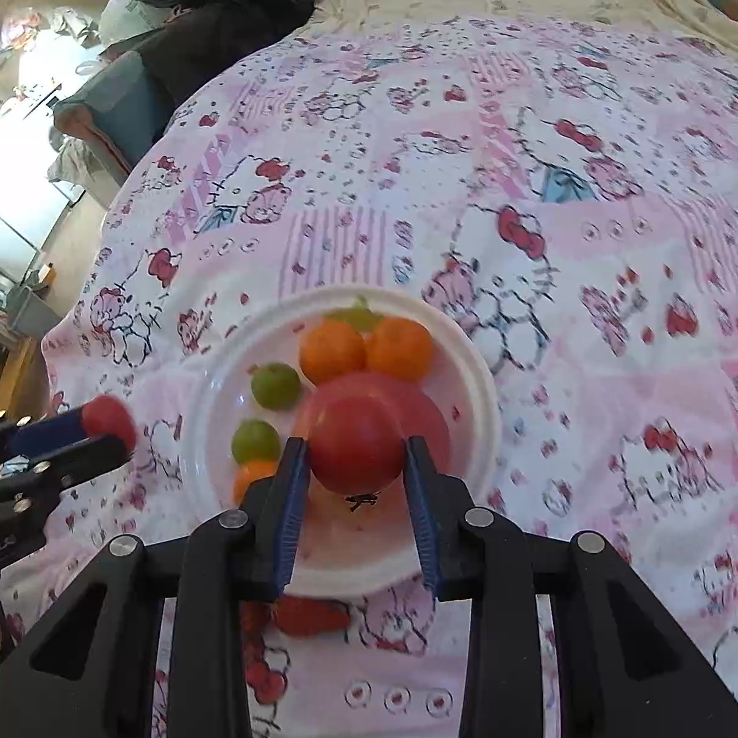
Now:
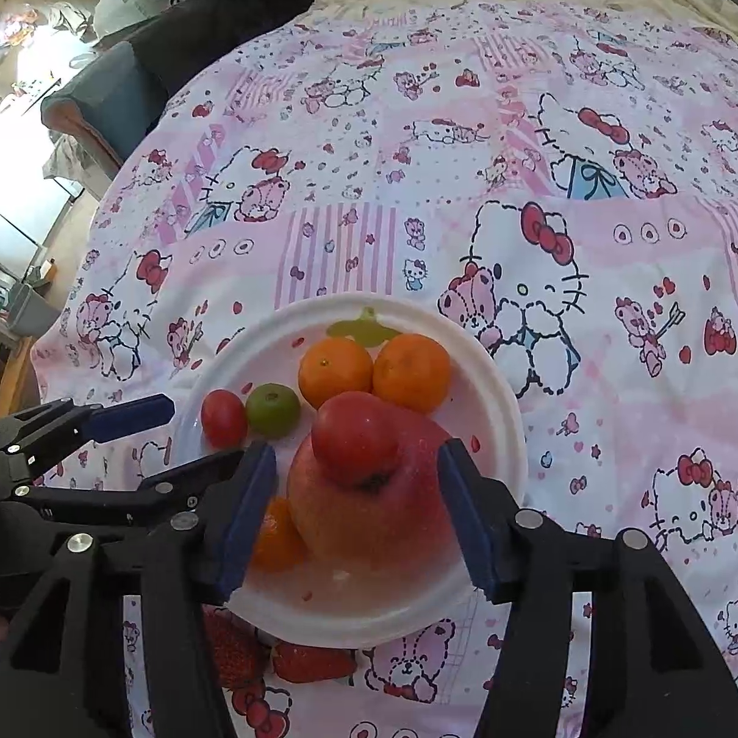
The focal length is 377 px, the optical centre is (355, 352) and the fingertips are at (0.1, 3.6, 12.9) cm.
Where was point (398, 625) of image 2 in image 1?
[388, 573]
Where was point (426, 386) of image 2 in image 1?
[412, 361]
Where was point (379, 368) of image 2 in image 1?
[371, 348]
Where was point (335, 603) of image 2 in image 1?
[331, 555]
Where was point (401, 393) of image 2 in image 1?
[389, 368]
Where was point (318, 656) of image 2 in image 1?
[314, 607]
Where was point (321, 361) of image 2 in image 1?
[319, 343]
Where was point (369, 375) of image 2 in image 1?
[362, 354]
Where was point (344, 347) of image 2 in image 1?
[340, 331]
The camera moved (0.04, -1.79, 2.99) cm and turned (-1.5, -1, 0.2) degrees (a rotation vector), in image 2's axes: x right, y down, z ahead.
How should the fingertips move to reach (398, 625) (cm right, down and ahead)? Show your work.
Match in image 1: (388, 573)
Lens distortion: too large to triangulate
Estimated depth ≈ 13.8 cm
Right of the camera ≈ 2.0 cm
Down from the camera ≈ 12.5 cm
From the fingertips = (right, down, depth) - fingertips = (2.0, 12.5, 13.8) - (0.1, 3.6, 12.9) = (1.9, 8.9, 0.9) cm
Between the fingers? no
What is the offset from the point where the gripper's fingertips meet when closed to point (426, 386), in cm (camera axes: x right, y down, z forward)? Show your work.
Match in image 1: (412, 361)
Lens distortion: small
Without the rotation = (412, 361) rotated by (1.5, 1, -0.2) degrees = (419, 351)
Shift in y = 351 - 386 = -35 px
Pixels from centre = 351 - 352 = -1 px
Depth = (focal length × move down - pixels from centre × move ahead) / shift = (377 × (-1.79) - (-1) × 2.99) / (-35) = (-674.83 - (-2.99)) / (-35) = -671.84 / (-35) = 19.2 cm
Right of the camera = (x - centre x) × depth / focal length = (426 - 355) × 19.2 / 377 = 3.6 cm
Down from the camera = (y - centre y) × depth / focal length = (386 - 352) × 19.2 / 377 = 1.7 cm
From the fingertips = (right, down, depth) - fingertips = (3.6, 1.7, 19.2) - (0.1, 3.6, 12.9) = (3.5, -1.9, 6.3) cm
Between the fingers? no
